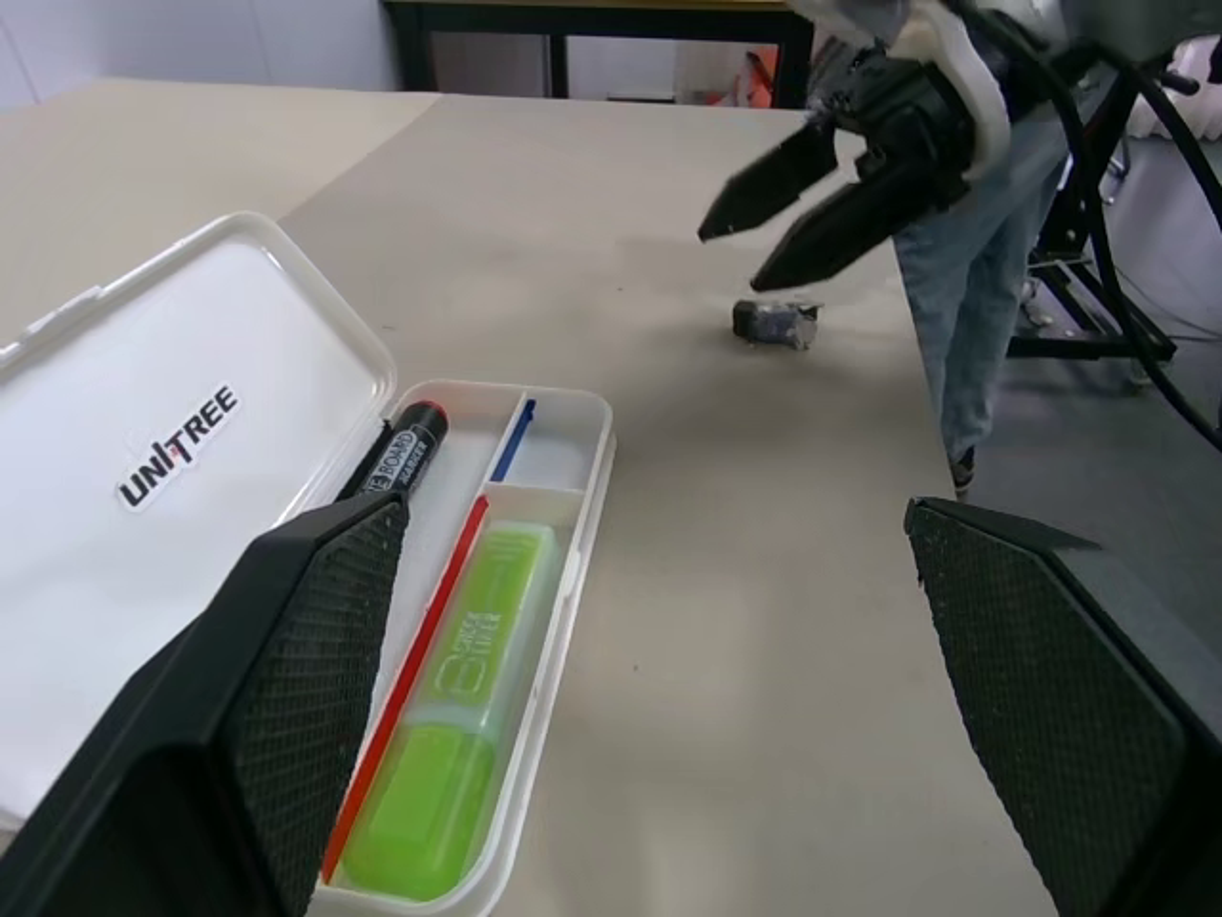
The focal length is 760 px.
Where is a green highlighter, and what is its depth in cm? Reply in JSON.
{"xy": [422, 822], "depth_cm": 16.5}
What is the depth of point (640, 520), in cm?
26.6
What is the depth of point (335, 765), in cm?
7.7
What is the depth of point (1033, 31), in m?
0.27
